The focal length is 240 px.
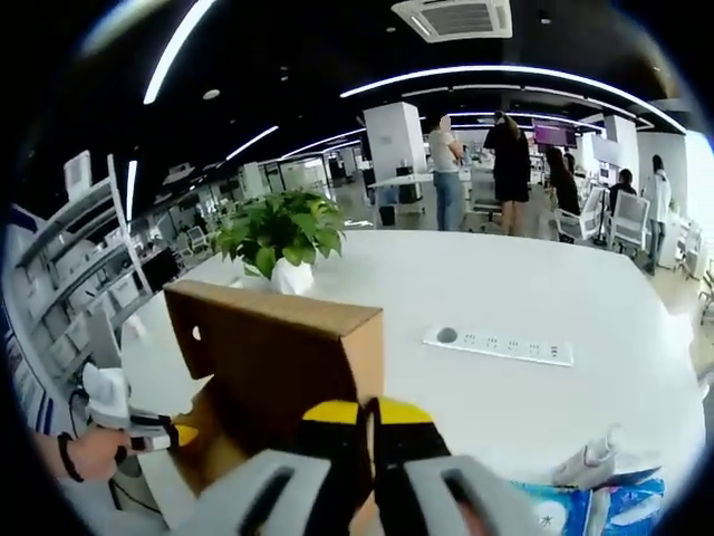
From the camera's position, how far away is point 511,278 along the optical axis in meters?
0.534

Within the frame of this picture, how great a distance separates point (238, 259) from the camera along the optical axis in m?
1.165

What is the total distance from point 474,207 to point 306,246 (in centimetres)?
278.6

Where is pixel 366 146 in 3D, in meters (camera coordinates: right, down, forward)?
(-0.027, -3.546, 5.162)

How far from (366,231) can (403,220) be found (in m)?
3.137

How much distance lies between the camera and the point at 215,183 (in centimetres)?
477.3

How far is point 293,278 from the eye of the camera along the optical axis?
638mm

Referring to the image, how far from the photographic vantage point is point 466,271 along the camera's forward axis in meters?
0.605

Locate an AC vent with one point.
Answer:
(452, 17)

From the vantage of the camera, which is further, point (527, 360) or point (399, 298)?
point (399, 298)

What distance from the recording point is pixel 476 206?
8.728 ft

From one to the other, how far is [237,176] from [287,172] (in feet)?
4.781

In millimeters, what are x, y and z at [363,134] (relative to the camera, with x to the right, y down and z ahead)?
(-112, -3871, 5037)

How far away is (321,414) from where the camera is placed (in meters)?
0.089

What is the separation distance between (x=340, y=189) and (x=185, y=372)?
5.856 m

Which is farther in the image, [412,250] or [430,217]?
[430,217]

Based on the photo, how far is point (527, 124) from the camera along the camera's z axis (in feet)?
12.094
